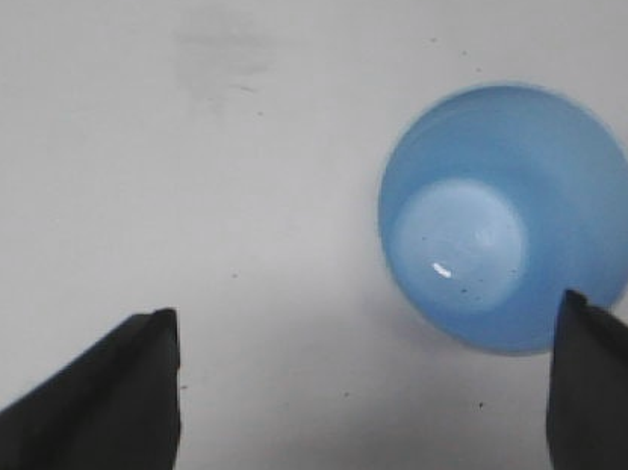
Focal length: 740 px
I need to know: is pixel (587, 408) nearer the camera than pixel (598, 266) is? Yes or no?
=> yes
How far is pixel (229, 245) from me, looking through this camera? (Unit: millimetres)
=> 283mm.
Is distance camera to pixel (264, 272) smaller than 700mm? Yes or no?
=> yes
